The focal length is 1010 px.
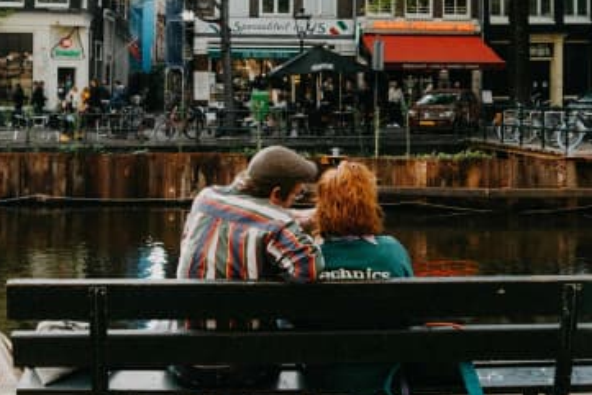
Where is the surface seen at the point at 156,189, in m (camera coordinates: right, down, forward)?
(-3.05, -0.19, 22.29)

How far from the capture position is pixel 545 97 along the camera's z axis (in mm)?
42410

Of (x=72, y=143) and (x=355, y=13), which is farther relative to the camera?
(x=355, y=13)

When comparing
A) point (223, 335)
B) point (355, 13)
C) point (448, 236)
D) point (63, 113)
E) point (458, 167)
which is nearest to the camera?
point (223, 335)

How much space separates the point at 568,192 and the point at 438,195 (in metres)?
2.69

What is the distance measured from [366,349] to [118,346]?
96 cm

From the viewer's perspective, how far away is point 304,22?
41.6 meters

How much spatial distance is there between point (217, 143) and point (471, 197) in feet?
23.5

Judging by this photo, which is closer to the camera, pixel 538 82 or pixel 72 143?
pixel 72 143

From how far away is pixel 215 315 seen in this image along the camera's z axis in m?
3.85

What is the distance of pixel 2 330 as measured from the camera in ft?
36.2

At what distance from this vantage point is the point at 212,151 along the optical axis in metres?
24.5

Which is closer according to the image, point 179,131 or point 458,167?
point 458,167

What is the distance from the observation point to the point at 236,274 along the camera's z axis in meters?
4.10

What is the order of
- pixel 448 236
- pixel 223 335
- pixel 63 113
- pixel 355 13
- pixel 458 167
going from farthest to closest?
pixel 355 13 → pixel 63 113 → pixel 458 167 → pixel 448 236 → pixel 223 335

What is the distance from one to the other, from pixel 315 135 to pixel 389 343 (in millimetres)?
24909

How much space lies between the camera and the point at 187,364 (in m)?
3.97

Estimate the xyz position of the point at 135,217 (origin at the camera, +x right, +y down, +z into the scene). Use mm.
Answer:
(-3264, 391, 20748)

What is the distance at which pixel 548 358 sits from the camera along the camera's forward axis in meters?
4.15

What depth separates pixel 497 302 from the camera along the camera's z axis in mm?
3896

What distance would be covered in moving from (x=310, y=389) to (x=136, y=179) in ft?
60.9

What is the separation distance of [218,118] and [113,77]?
91.4 ft

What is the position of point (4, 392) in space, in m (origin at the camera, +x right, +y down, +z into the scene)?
(-1.64, 1.09, 5.82)
